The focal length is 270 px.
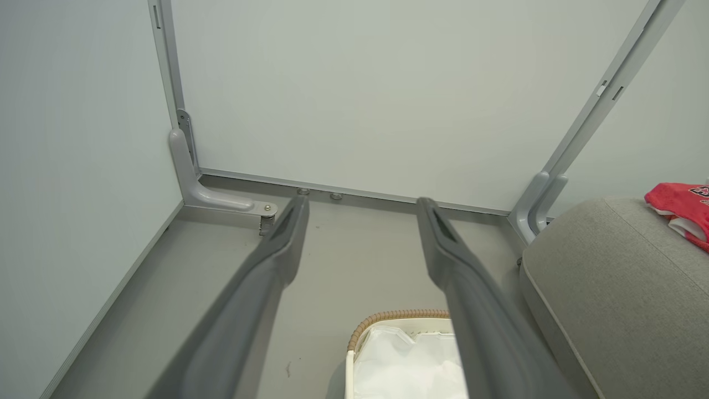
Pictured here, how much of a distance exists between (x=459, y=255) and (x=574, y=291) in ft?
1.947

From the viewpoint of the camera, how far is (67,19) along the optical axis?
0.289 m

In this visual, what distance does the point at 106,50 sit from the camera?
35.8 centimetres

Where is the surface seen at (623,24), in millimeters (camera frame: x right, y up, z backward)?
(600, 419, -556)

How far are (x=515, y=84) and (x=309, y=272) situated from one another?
679 mm

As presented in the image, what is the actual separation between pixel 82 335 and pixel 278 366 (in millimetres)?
310

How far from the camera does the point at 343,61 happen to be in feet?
1.974

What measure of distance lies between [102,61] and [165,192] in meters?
0.279

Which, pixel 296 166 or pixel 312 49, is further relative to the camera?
pixel 296 166

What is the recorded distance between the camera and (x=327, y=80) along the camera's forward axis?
0.625 meters

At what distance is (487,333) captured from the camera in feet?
0.218

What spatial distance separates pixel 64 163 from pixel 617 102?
1.123 m

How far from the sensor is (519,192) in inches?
32.93

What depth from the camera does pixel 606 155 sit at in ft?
2.484

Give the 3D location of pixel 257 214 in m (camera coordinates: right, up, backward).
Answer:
(-0.248, -0.007, -0.691)

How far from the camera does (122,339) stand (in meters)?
0.473

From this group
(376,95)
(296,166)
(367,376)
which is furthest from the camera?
(296,166)

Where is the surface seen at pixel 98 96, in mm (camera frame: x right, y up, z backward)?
(-357, 161, -357)

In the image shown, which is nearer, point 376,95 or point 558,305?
point 558,305

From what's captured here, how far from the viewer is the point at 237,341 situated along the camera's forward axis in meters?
0.062

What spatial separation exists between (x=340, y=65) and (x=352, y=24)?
0.276 ft

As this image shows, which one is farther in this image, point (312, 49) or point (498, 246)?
point (498, 246)

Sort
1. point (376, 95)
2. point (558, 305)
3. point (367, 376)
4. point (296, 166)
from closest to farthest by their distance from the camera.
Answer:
1. point (367, 376)
2. point (558, 305)
3. point (376, 95)
4. point (296, 166)
